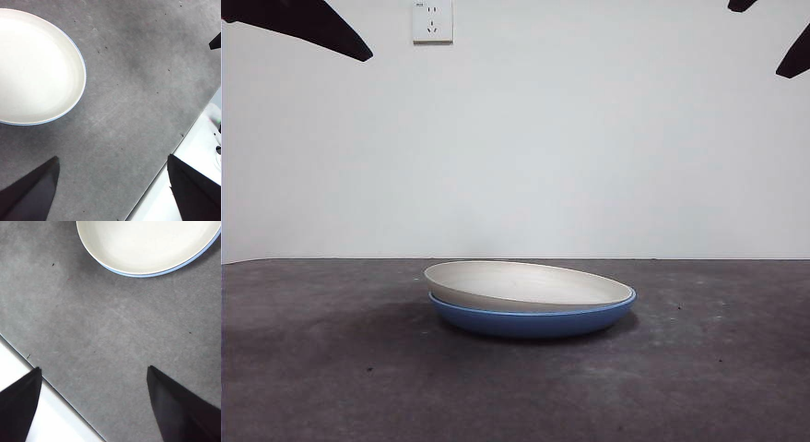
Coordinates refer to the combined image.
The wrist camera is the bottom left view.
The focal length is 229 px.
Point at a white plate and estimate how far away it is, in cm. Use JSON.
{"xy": [150, 230], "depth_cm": 32.9}
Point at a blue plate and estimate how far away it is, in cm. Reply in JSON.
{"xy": [212, 242], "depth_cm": 27.4}
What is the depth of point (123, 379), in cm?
30.9
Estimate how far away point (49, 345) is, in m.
0.361
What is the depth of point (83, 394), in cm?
32.5
